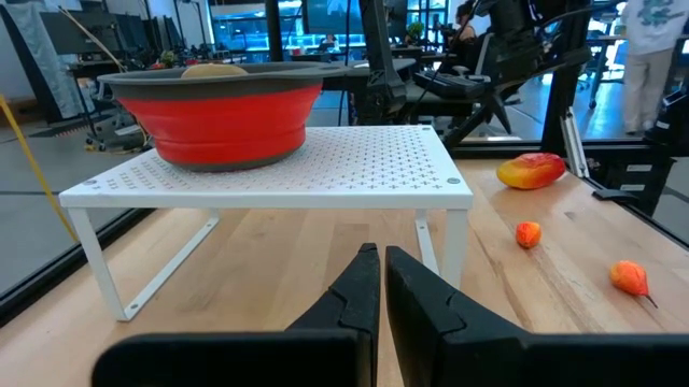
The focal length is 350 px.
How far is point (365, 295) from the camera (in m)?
0.072
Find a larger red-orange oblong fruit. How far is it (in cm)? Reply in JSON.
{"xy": [530, 172], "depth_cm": 56.0}
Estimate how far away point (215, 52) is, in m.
4.288
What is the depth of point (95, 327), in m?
0.327
